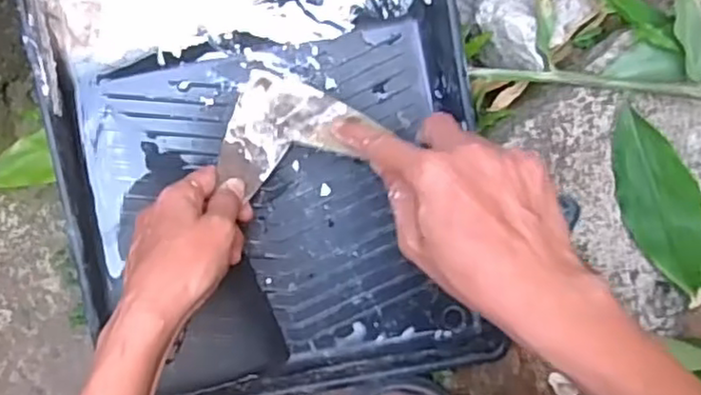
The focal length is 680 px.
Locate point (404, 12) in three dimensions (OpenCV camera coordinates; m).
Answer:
(0.037, -0.132, 0.485)

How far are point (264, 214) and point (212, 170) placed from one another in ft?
0.208

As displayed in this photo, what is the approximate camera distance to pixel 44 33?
41.8cm

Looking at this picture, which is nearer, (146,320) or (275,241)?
(146,320)

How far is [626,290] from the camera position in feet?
1.637

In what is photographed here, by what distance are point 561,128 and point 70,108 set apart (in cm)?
33.4

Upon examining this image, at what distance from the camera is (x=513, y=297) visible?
0.347m

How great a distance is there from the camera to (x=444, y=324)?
514mm

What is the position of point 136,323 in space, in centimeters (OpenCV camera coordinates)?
(-11.0, 6.4, 34.5)

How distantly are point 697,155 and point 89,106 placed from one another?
42.0 centimetres

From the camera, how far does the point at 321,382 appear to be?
49.0 centimetres

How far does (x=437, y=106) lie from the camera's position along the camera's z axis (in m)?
0.491

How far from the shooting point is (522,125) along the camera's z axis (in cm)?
48.2

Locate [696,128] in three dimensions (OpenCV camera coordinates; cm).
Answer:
(23.1, -5.1, 50.6)

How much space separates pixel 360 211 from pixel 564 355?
191 mm

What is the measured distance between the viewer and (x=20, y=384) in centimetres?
48.4

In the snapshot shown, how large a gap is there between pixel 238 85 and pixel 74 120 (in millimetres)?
118

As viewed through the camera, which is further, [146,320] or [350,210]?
[350,210]

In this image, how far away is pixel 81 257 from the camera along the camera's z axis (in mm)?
441

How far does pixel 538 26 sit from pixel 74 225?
343 millimetres
